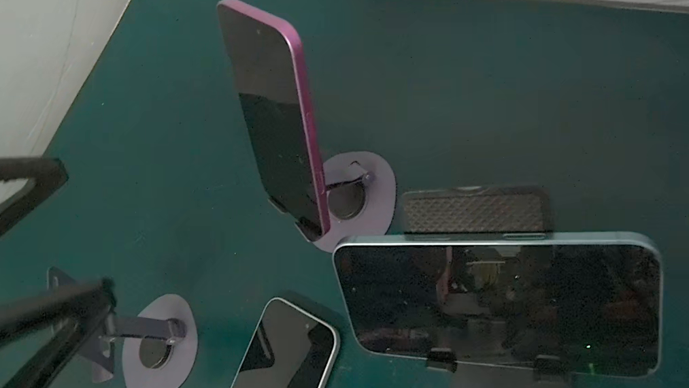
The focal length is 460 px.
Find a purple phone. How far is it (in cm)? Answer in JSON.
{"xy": [263, 43], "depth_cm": 24.3}
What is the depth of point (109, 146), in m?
0.558
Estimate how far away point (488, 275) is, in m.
0.212
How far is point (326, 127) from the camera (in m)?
0.423
